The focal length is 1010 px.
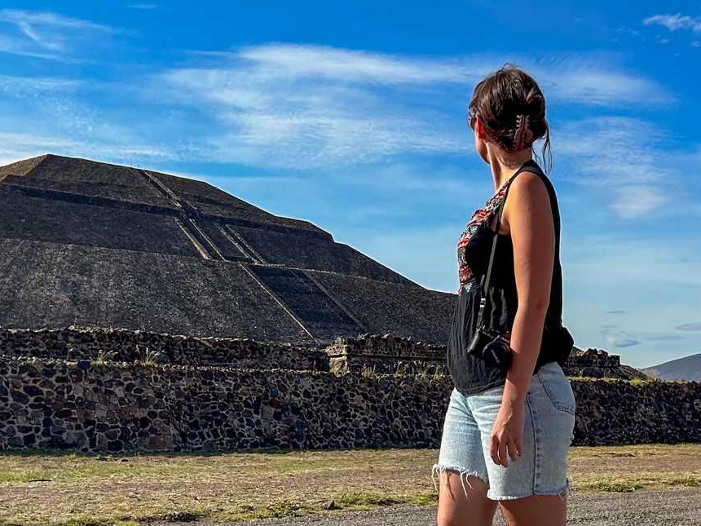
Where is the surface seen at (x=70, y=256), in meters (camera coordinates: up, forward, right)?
(0.30, 64.95, -16.95)

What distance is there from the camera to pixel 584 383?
2896cm

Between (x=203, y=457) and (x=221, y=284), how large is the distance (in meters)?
49.1

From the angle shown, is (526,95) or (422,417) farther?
(422,417)

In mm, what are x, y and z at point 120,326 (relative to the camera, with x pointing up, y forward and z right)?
(-3368, 54390, -11789)

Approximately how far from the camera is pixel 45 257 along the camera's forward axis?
63577 millimetres

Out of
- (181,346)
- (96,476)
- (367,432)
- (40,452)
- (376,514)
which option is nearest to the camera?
(376,514)

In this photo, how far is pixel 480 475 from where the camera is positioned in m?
3.24

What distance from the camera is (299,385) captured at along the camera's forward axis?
23824 millimetres

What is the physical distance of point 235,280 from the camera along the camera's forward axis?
229 feet

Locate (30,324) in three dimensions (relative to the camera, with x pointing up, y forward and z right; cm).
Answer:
(-302, 5098, -1520)

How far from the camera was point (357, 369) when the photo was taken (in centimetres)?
2842

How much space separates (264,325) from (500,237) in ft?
193

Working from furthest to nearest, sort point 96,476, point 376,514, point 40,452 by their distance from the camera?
1. point 40,452
2. point 96,476
3. point 376,514

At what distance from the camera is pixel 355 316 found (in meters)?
70.4

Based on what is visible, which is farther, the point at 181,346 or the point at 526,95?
the point at 181,346

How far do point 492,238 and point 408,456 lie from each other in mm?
18334

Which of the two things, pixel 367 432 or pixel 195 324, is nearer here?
pixel 367 432

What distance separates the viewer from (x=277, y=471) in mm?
16028

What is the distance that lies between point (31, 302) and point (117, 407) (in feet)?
118

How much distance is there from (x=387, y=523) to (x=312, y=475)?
6862mm

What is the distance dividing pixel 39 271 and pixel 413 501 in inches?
2091

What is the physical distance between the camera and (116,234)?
74687 millimetres
